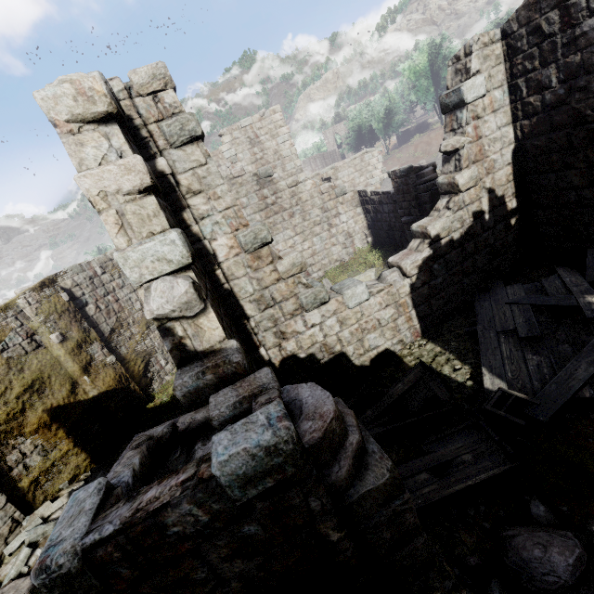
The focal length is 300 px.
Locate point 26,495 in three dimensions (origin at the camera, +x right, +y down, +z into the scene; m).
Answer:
(-7.81, 5.72, 8.58)

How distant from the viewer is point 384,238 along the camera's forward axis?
16.3m

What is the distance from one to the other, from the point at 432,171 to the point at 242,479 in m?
13.0

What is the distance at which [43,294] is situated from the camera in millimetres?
10109

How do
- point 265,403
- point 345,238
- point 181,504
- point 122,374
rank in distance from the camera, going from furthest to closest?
1. point 345,238
2. point 122,374
3. point 265,403
4. point 181,504

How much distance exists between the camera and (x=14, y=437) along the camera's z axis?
863 centimetres

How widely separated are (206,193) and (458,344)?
700 cm

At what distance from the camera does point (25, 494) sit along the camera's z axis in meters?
8.56

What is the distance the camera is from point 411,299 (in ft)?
26.5

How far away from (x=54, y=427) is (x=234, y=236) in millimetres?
9059

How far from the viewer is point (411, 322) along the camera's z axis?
8273 millimetres

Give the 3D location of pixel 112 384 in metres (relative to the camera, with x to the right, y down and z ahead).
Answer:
(-7.09, 3.38, 11.43)

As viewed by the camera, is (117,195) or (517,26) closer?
(117,195)

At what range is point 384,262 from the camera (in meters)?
14.3

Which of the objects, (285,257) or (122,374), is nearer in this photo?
(285,257)

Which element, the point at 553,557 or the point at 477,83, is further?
the point at 477,83

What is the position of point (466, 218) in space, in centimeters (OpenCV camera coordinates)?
(459, -213, 805)

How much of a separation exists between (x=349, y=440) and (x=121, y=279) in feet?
46.2

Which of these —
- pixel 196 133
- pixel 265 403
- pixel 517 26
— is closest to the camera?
pixel 265 403

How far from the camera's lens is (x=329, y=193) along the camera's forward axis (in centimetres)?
1627

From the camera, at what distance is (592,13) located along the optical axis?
224 inches

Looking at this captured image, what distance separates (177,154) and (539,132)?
339 inches

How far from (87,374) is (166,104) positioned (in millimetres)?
9647
